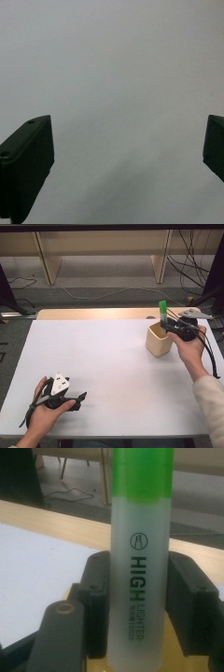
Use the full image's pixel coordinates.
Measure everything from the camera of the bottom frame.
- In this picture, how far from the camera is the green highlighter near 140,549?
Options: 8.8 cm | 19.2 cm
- 8.8 cm
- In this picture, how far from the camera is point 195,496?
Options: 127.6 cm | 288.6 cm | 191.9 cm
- 191.9 cm
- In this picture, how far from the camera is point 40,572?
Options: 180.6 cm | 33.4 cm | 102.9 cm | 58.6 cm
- 33.4 cm
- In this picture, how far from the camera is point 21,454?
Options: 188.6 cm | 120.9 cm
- 120.9 cm
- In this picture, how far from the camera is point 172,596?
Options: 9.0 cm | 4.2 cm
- 9.0 cm
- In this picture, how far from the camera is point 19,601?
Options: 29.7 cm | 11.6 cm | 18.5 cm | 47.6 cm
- 29.7 cm
